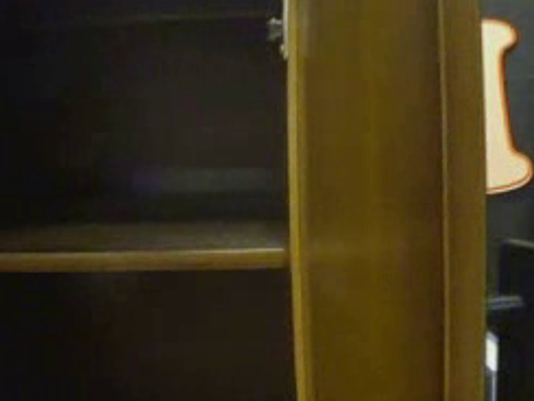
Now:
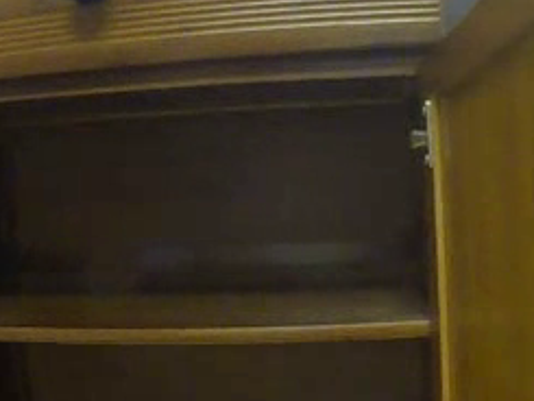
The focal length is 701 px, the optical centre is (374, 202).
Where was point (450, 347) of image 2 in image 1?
[301, 277]
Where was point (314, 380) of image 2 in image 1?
[184, 330]
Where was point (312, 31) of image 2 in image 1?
out of view
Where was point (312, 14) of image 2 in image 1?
out of view
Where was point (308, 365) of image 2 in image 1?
[177, 312]
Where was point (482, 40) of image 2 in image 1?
out of view
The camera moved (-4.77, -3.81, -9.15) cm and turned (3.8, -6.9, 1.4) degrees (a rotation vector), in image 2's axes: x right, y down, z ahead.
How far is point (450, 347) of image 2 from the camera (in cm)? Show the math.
Match in image 1: (301, 277)
Lens distortion: too large to triangulate
Depth ≈ 52.8 cm
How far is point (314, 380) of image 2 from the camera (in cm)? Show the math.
Match in image 1: (184, 330)
Lens distortion: too large to triangulate
Depth ≈ 94.8 cm
